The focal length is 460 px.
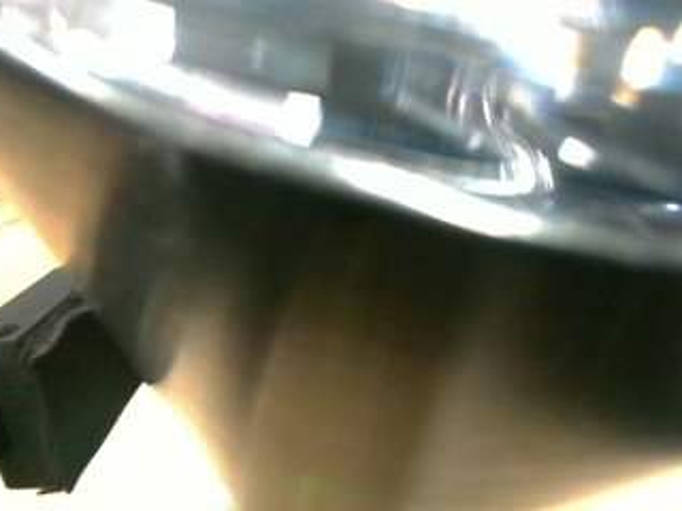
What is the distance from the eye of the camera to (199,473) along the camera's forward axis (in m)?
0.15

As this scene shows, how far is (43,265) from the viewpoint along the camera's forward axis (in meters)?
0.20

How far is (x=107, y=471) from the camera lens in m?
0.15

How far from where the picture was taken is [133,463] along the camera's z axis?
153mm
